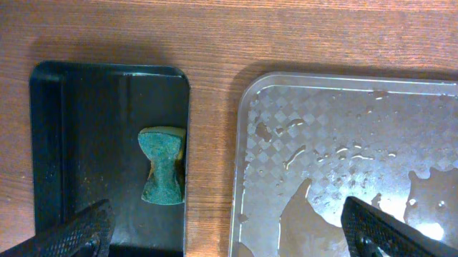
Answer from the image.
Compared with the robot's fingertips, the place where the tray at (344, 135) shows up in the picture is higher.
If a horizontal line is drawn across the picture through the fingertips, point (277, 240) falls below it.
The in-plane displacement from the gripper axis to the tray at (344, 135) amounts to 14 centimetres right and 6 centimetres down.
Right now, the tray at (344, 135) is 24 centimetres from the gripper tips.
